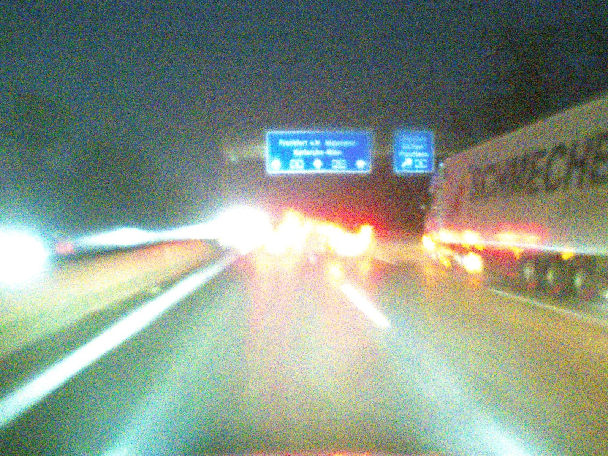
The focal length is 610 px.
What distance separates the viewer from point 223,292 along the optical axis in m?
13.8

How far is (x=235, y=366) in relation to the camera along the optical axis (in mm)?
6670

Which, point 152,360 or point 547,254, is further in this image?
point 547,254

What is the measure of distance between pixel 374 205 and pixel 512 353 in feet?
156

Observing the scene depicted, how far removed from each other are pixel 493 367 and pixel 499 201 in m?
11.5

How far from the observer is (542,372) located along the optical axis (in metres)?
6.62

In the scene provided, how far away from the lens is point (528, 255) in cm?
1569

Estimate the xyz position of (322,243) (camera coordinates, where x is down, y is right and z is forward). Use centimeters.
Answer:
(130, 167, 5439)

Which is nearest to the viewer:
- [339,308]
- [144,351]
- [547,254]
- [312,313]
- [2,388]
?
[2,388]

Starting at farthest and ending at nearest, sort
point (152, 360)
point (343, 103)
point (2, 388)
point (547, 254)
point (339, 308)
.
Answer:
1. point (343, 103)
2. point (547, 254)
3. point (339, 308)
4. point (152, 360)
5. point (2, 388)

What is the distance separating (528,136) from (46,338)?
12.3 metres

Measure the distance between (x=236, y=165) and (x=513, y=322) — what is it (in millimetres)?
45004

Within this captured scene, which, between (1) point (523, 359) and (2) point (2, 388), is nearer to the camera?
(2) point (2, 388)

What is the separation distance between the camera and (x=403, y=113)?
54.0 meters

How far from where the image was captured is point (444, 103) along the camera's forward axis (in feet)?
176

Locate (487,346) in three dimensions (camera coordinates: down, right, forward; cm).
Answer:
(146, 237, 797)

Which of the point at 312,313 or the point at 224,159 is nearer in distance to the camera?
the point at 312,313

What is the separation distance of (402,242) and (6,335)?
49.1 m

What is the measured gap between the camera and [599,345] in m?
8.21

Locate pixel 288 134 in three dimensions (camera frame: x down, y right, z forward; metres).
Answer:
(-7.84, -1.39, 53.78)

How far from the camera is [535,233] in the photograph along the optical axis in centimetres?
1517

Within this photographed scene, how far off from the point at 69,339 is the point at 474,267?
14484 mm

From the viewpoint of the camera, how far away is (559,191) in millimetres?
13899
